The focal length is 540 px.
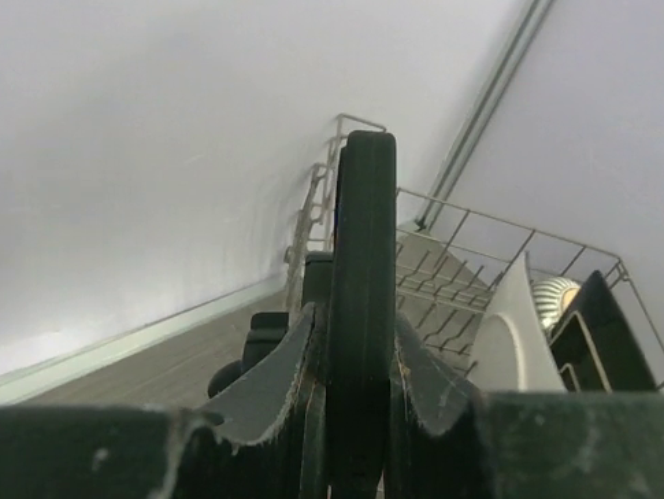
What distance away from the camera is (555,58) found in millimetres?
784

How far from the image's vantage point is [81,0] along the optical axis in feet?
1.263

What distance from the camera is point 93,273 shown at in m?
0.574

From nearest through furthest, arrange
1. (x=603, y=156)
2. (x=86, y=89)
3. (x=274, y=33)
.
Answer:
(x=86, y=89) → (x=274, y=33) → (x=603, y=156)

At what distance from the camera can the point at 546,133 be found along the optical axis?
82.5 centimetres

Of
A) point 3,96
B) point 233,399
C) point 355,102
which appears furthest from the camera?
point 355,102

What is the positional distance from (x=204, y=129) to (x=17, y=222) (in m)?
0.185

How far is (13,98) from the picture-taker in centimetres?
39.9

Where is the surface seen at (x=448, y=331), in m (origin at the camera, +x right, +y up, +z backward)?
(0.176, -0.123, -0.804)

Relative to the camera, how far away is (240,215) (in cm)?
67.7

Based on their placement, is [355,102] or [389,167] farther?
[355,102]

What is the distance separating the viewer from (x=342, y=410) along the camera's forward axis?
10.0 cm

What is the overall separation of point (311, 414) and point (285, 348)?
2.4 cm

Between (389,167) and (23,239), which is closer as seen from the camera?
(389,167)

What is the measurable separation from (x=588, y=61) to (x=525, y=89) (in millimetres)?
104

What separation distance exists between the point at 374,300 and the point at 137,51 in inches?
16.03

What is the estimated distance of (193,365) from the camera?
0.640 metres

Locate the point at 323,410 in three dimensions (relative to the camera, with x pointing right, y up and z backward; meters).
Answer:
(-0.001, -0.030, -0.099)

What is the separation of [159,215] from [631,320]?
69.9 cm

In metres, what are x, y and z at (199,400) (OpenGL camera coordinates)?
(-0.147, -0.169, -0.609)

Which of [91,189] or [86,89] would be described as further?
[91,189]

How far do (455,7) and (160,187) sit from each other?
16.99 inches

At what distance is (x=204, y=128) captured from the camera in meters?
0.540
